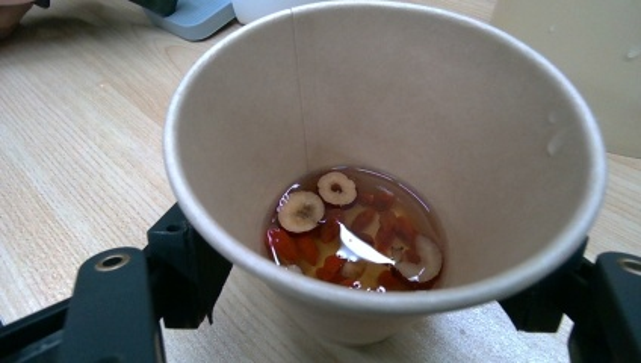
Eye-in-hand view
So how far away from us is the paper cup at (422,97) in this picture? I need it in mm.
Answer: 86 mm
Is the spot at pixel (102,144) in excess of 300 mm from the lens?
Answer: No
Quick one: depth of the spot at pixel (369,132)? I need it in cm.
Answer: 9.8 cm
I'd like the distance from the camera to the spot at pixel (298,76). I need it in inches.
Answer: 3.3 in
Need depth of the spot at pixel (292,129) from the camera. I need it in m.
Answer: 0.093 m
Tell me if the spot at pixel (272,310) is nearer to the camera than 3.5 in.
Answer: No
